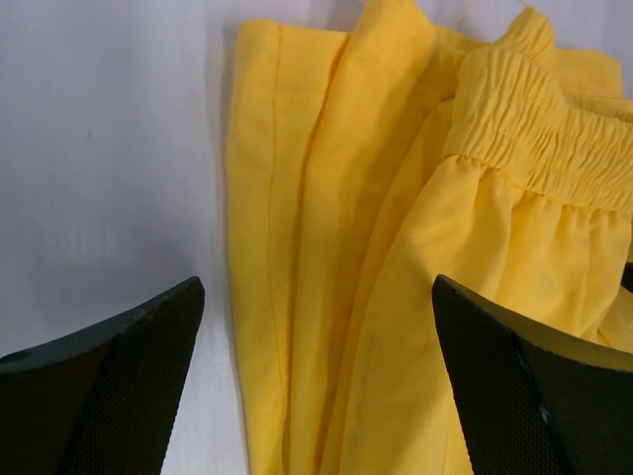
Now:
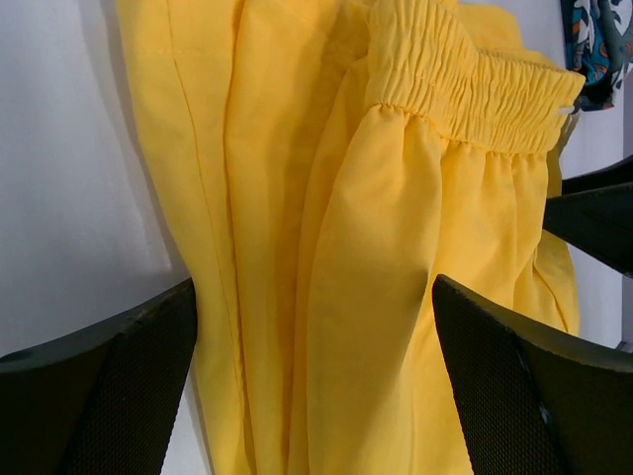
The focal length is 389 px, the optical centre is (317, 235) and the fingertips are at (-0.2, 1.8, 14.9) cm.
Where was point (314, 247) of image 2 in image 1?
[374, 279]
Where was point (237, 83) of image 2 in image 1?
[325, 122]
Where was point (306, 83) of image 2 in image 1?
[389, 123]
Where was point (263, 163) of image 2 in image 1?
[337, 193]
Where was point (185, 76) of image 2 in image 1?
[278, 115]
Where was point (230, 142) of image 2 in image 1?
[310, 172]
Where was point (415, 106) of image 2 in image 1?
[494, 159]
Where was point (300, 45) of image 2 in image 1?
[389, 87]
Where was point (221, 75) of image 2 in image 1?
[309, 115]
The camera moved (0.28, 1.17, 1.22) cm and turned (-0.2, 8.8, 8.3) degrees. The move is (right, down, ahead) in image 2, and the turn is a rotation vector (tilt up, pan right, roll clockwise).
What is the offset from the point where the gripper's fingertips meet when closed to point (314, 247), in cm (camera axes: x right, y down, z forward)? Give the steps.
Same point in image 1: (374, 279)
Lens distortion: small
Corrected for the turn = (374, 279) rotated by (0.2, -8.8, -8.3) degrees = (320, 273)
Shift in y = 273 - 247 = 26 px
Pixels from centre = 273 - 235 = 38 px
Depth = (focal length × move down - pixels from centre × move ahead) / shift = (389 × 1.17 - 38 × 1.22) / 26 = (455.13 - 46.36) / 26 = 408.77 / 26 = 15.7 cm
Right of the camera = (x - centre x) × depth / focal length = (314 - 317) × 15.7 / 389 = -0.1 cm
Down from the camera = (y - centre y) × depth / focal length = (247 - 235) × 15.7 / 389 = 0.5 cm
Offset = (right, down, depth) - fingertips = (-0.1, 0.5, 15.7) - (-0.2, 1.8, 14.9) = (0.1, -1.3, 0.8) cm
If I closed now, would that point be between the fingertips? maybe
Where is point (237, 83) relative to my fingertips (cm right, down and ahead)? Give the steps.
Same point in image 1: (325, 122)
Lens distortion: small
Corrected for the turn = (325, 122) rotated by (0.2, -8.8, -8.3) degrees = (248, 124)
Shift in y = 124 - 83 = 41 px
Pixels from centre = 124 - 235 = -111 px
Depth = (focal length × move down - pixels from centre × move ahead) / shift = (389 × 1.17 - (-111) × 1.22) / 41 = (455.13 - (-135.42)) / 41 = 590.55 / 41 = 14.4 cm
Right of the camera = (x - centre x) × depth / focal length = (237 - 317) × 14.4 / 389 = -3.0 cm
Down from the camera = (y - centre y) × depth / focal length = (83 - 235) × 14.4 / 389 = -5.6 cm
Offset = (right, down, depth) - fingertips = (-3.0, -5.6, 14.4) - (-0.2, 1.8, 14.9) = (-2.8, -7.4, -0.5) cm
If I closed now, would that point be between the fingertips? no
